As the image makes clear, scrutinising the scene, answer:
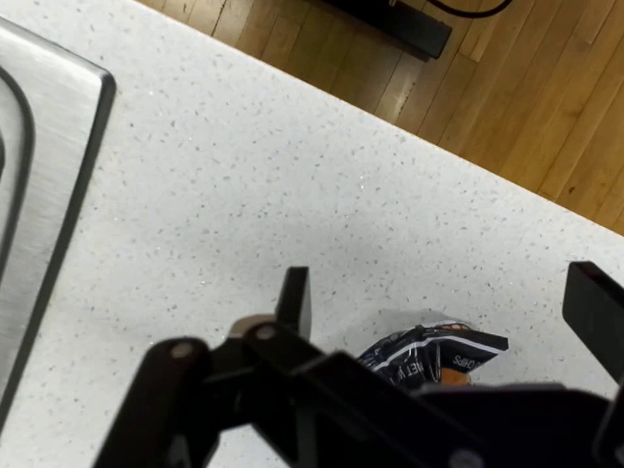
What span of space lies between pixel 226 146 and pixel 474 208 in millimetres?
163

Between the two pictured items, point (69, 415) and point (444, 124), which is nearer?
point (69, 415)

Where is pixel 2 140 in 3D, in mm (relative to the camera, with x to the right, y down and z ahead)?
(-183, -56, 297)

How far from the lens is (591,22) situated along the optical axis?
1.07 metres

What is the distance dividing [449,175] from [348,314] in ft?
0.38

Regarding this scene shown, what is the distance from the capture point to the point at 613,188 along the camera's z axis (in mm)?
1160

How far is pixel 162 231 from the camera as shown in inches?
12.08

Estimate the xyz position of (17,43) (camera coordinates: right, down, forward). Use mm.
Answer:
(-164, -106, 278)

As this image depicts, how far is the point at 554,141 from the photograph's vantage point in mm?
1133

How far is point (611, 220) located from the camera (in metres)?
1.18

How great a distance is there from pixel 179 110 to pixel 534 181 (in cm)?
108.1

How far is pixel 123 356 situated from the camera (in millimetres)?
328

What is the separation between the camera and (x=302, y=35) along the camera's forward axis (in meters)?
1.08

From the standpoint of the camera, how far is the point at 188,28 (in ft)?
0.91

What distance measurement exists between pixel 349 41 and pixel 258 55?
210 mm

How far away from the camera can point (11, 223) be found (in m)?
0.30

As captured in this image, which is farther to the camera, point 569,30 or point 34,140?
point 569,30

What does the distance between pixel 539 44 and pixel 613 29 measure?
18.3 cm

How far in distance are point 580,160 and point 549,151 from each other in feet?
0.28

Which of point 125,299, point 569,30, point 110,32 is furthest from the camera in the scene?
point 569,30

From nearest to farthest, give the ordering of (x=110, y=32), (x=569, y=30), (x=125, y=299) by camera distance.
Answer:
(x=110, y=32), (x=125, y=299), (x=569, y=30)

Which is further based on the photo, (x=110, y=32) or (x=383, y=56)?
(x=383, y=56)

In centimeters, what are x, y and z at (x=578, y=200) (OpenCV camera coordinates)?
(68.3, -8.6, 116.9)
